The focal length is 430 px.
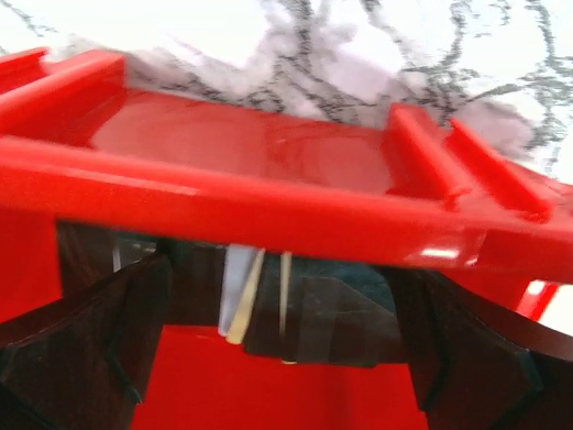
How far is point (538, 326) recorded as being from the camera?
0.281ft

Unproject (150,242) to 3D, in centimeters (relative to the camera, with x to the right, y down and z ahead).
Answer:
(-4.8, 1.0, 15.2)

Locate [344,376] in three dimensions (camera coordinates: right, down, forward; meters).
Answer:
(0.024, 0.067, 0.179)

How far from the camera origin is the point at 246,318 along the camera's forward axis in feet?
0.52

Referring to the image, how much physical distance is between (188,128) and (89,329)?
0.05 metres

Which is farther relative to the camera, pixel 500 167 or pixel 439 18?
pixel 439 18

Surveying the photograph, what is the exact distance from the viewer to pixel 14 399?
0.227 ft

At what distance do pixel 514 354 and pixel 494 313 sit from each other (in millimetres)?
26

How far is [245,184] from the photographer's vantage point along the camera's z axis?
65 mm

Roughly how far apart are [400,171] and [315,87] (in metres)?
0.04

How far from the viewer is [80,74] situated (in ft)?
0.34

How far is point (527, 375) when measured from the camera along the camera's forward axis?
2.49 inches

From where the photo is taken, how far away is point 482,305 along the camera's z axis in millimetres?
97

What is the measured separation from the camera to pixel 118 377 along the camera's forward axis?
0.354 feet

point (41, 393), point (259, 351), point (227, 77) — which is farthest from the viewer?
point (259, 351)

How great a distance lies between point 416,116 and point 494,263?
0.209 ft

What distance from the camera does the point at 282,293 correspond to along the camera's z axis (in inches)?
5.99

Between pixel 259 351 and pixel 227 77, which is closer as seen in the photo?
pixel 227 77

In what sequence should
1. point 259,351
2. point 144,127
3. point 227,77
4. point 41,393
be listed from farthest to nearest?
point 259,351, point 227,77, point 144,127, point 41,393

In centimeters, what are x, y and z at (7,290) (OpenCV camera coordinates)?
(-8.3, 2.2, 13.0)

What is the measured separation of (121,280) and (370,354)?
0.10 metres

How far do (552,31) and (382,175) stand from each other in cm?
7.2

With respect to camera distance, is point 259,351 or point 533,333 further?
point 259,351
